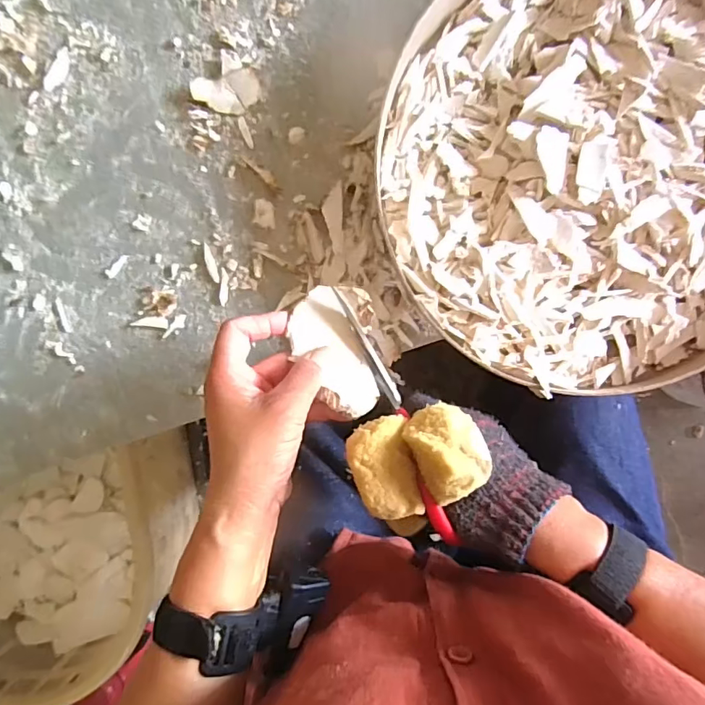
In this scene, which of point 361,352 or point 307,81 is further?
point 307,81

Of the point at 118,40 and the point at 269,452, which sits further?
the point at 118,40

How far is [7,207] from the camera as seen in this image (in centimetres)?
45.0

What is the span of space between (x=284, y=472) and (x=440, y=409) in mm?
99

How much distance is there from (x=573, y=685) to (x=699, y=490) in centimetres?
81.3

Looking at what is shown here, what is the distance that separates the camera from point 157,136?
43.0 centimetres

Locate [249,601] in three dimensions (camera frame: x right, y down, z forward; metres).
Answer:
(-0.060, 0.148, 0.293)

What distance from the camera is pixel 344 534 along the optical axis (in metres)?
0.421

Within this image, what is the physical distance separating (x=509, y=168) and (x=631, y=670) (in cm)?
31.9

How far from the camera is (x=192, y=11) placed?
1.392ft

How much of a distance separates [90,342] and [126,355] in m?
0.031

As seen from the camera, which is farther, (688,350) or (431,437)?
(688,350)

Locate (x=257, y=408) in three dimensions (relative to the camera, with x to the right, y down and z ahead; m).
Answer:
(-0.053, 0.034, 0.299)

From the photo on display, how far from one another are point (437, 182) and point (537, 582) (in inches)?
11.01

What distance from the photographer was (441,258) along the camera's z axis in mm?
363

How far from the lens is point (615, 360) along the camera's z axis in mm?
358

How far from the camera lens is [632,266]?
1.127 ft

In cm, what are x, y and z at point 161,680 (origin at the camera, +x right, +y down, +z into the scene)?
(-10.2, 17.9, 26.9)

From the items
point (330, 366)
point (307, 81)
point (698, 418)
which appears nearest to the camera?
point (330, 366)

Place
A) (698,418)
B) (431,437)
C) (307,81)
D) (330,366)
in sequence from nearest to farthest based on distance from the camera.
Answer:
(431,437)
(330,366)
(307,81)
(698,418)

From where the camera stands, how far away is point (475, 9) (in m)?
0.369

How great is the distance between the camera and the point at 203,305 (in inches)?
16.69

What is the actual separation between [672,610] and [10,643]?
1.071m
